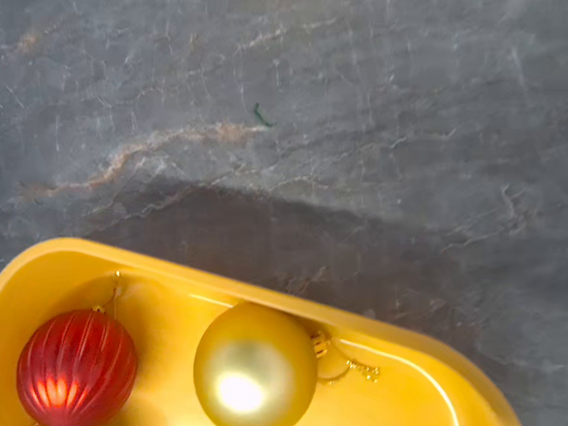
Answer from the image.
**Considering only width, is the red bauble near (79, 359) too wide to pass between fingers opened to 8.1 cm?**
Nope.

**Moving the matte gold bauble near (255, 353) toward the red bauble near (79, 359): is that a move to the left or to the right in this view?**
left

